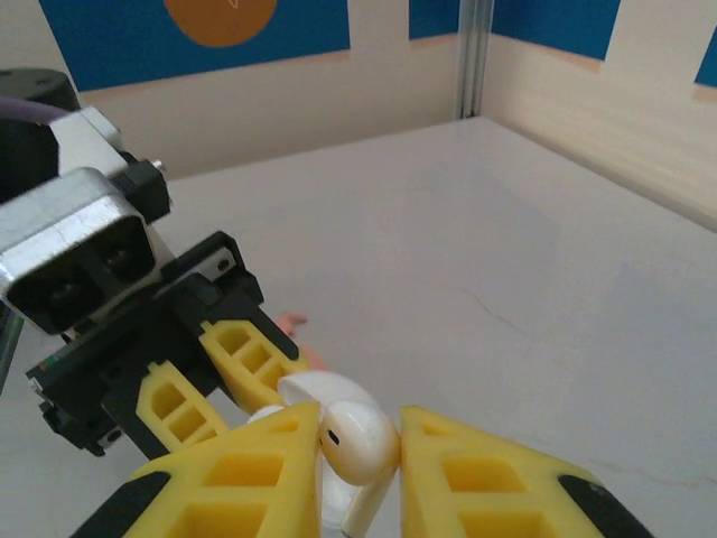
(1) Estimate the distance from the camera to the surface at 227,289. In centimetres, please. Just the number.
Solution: 21.0
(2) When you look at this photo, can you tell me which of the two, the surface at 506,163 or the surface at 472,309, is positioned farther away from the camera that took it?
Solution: surface at 506,163
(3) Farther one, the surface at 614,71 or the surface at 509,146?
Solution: surface at 509,146
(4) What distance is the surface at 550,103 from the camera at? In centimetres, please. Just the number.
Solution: 67.8
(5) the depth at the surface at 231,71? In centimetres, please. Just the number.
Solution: 67.0
